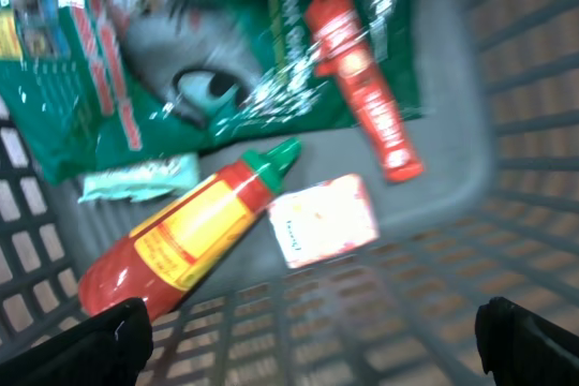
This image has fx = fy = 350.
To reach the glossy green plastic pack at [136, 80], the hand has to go left.
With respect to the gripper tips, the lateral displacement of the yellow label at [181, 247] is 0.090 m left.
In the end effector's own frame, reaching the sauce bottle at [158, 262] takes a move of 0.104 m left, 0.067 m down and 0.112 m forward.
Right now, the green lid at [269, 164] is 0.169 m from the gripper tips.
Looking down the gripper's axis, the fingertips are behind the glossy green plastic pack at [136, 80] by 0.156 m.
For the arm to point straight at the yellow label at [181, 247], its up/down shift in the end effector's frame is 0.061 m down.
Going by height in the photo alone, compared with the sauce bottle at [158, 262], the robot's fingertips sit lower.
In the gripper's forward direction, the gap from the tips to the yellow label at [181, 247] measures 0.120 m.
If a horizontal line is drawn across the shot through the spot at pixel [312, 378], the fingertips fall above it.
